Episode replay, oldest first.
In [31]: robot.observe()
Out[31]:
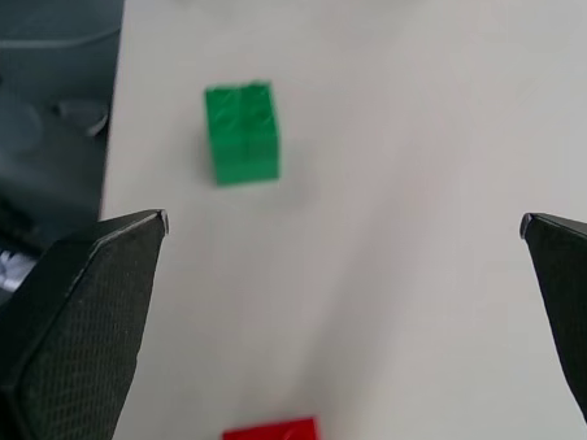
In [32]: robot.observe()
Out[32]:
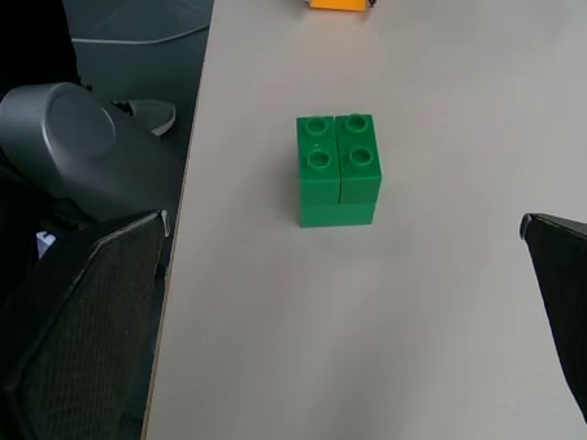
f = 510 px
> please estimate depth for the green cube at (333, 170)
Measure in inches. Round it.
About 7 in
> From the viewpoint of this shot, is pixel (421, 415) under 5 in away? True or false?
False
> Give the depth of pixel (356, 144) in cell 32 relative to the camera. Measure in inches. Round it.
About 7 in
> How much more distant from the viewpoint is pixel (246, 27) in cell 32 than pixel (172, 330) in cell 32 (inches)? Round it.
About 3 in
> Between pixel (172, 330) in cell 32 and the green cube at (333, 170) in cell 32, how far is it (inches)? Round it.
About 3 in
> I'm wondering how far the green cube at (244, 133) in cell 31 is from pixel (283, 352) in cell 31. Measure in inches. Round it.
About 4 in
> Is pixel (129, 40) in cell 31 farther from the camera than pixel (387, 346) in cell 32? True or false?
True
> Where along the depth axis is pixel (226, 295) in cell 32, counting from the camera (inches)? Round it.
About 8 in
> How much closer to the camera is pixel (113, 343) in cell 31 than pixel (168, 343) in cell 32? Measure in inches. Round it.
4 in
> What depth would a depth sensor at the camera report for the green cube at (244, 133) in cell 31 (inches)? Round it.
About 8 in
